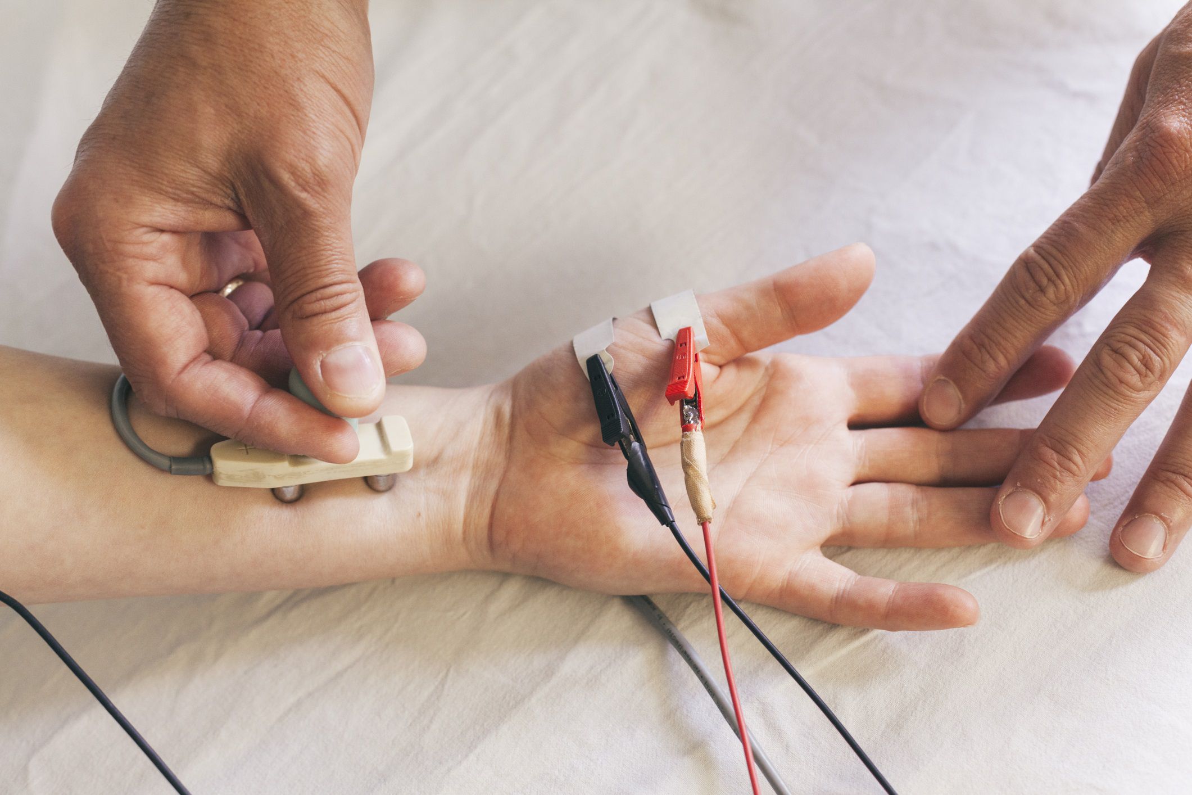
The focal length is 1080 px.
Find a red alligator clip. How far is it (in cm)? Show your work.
Position in the image: (687, 380)
Edge pixels: (684, 328), (690, 429)
Size in pixels = √((690 - 684)² + (429 - 328)²) = 101 px
True size ≈ 2.9 cm
Depth = focal length · true size / size in pixels = 1080 · 2.9 / 101 = 31.0 cm
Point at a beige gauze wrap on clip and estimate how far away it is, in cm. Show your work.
Position in the image: (696, 474)
Edge pixels: (689, 430), (703, 521)
Size in pixels = √((703 - 689)² + (521 - 430)²) = 92 px
True size ≈ 2.5 cm
Depth = focal length · true size / size in pixels = 1080 · 2.5 / 92 = 29.3 cm
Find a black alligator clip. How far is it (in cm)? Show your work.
Position in the image: (626, 439)
Edge pixels: (589, 356), (666, 524)
Size in pixels = √((666 - 589)² + (524 - 356)²) = 185 px
True size ≈ 5.3 cm
Depth = focal length · true size / size in pixels = 1080 · 5.3 / 185 = 30.9 cm
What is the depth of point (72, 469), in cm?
31.3
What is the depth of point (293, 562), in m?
0.327
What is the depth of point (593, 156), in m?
0.451
